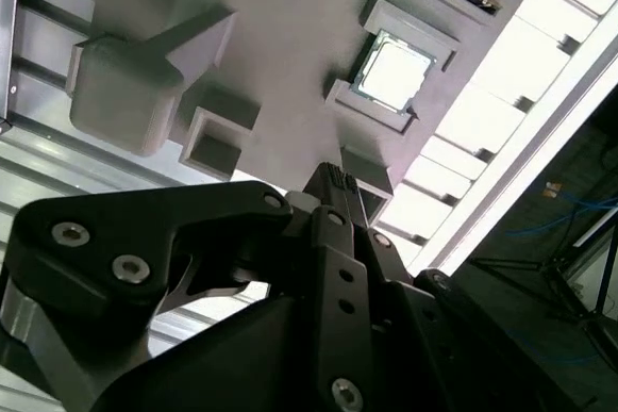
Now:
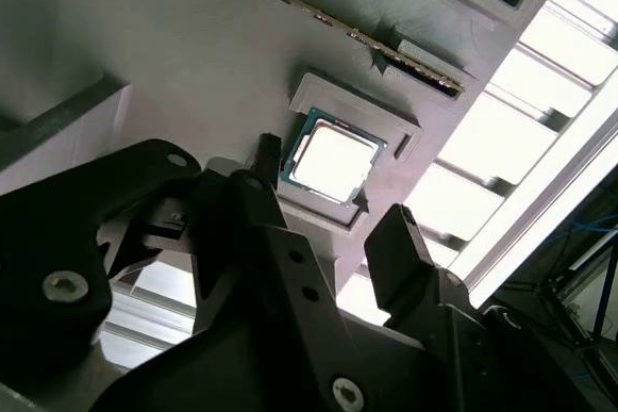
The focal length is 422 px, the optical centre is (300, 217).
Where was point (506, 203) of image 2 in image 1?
[527, 119]
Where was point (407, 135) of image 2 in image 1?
[453, 52]
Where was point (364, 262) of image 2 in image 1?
[407, 174]
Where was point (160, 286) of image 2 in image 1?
hidden
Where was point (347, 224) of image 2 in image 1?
[400, 130]
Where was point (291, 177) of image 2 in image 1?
[360, 87]
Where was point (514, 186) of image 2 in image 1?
[534, 104]
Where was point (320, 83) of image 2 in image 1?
[388, 7]
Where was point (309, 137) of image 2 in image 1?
[376, 53]
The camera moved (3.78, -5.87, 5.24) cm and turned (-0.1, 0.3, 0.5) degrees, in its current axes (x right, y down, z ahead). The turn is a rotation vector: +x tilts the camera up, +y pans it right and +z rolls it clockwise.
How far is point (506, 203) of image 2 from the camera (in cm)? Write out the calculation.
Match in image 1: (527, 119)
Lens distortion: small
Corrected for the turn = (527, 119) rotated by (0.1, -0.3, -0.5) degrees = (523, 117)
Parallax in y = 117 - 203 = -86 px
Pixels from centre = 117 - 217 = -100 px
Depth = (focal length * move down - pixels from centre * move ahead) / parallax = (422 * (-5.87) - (-100) * 5.24) / (-86) = (-2477.14 - (-524)) / (-86) = -1953.14 / (-86) = 22.7 cm
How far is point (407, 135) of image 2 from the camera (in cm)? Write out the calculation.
Match in image 1: (453, 52)
Lens distortion: small
Corrected for the turn = (453, 52) rotated by (0.1, -0.3, -0.5) degrees = (449, 50)
Parallax in y = 50 - 135 = -85 px
Pixels from centre = 50 - 217 = -167 px
Depth = (focal length * move down - pixels from centre * move ahead) / parallax = (422 * (-5.87) - (-167) * 5.24) / (-85) = (-2477.14 - (-875.08)) / (-85) = -1602.06 / (-85) = 18.8 cm
